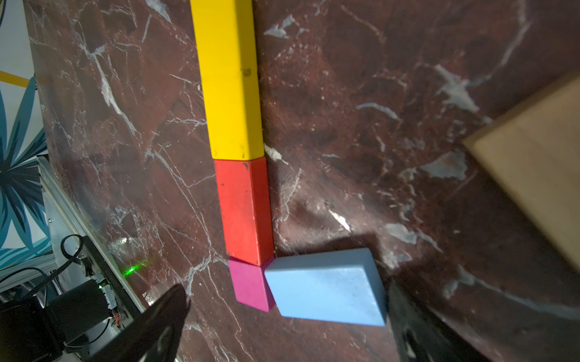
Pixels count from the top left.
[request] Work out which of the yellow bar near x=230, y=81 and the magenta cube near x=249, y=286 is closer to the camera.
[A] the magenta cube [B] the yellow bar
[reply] B
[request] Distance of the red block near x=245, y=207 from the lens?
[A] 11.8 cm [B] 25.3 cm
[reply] A
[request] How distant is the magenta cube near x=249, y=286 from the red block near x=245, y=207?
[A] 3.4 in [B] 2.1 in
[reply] B
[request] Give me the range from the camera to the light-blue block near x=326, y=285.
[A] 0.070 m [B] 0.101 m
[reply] B
